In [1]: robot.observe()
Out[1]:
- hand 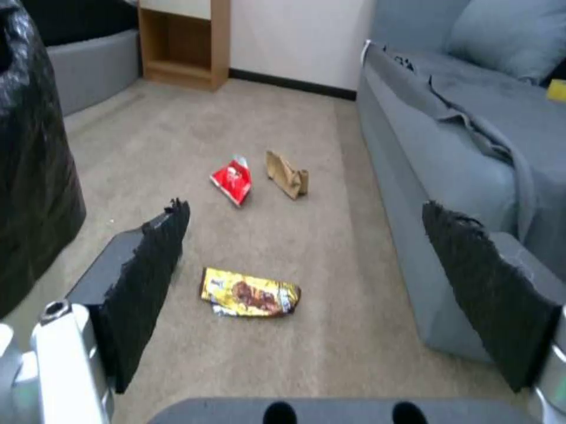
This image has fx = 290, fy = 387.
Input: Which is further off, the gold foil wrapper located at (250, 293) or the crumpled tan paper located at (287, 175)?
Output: the crumpled tan paper
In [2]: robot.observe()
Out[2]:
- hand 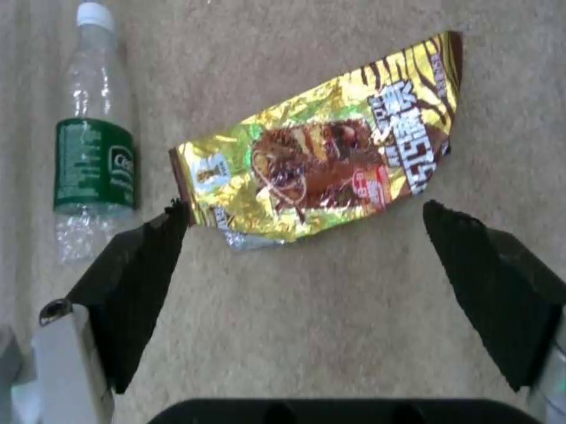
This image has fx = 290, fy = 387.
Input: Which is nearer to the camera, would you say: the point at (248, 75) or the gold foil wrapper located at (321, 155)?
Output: the gold foil wrapper located at (321, 155)
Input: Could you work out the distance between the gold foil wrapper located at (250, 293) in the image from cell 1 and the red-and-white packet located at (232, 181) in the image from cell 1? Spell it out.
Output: thirty-three centimetres
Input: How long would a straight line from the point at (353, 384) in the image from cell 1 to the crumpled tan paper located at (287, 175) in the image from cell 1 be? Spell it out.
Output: fifty-two centimetres
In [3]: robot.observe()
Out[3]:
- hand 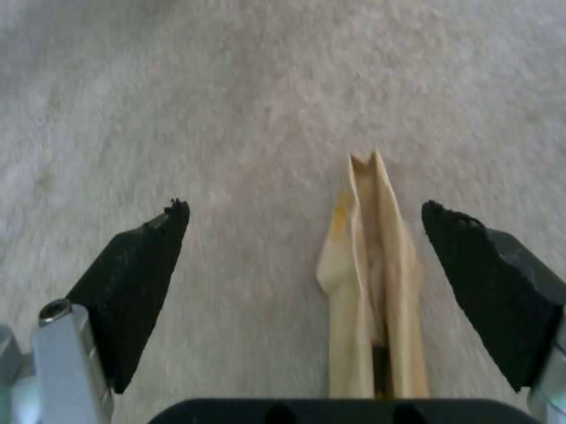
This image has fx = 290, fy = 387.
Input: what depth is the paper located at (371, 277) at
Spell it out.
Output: nineteen centimetres
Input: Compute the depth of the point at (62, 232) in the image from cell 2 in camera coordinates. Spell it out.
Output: twenty-three centimetres
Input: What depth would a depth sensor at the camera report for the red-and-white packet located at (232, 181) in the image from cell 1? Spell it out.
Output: eighty-four centimetres
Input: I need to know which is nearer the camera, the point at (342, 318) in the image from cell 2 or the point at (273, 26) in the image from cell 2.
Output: the point at (342, 318) in the image from cell 2
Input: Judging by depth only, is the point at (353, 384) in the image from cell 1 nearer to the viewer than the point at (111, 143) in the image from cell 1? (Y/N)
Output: Y
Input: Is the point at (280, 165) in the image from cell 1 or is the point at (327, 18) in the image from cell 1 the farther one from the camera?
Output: the point at (327, 18) in the image from cell 1
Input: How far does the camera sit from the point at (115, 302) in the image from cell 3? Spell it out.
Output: seven centimetres
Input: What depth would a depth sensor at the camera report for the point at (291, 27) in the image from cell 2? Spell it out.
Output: twenty-two centimetres
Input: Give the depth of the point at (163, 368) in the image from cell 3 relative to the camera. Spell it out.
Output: twenty-two centimetres
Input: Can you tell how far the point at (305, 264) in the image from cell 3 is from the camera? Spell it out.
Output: twenty-four centimetres
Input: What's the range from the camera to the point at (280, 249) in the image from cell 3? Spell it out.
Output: twenty-four centimetres
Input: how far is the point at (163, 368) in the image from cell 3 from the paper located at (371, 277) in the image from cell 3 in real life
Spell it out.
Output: seventeen centimetres
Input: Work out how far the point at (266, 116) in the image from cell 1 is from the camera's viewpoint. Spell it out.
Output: one hundred forty-one centimetres
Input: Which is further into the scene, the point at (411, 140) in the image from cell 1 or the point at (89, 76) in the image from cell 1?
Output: the point at (89, 76) in the image from cell 1
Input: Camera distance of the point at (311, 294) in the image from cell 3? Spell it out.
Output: twenty-three centimetres
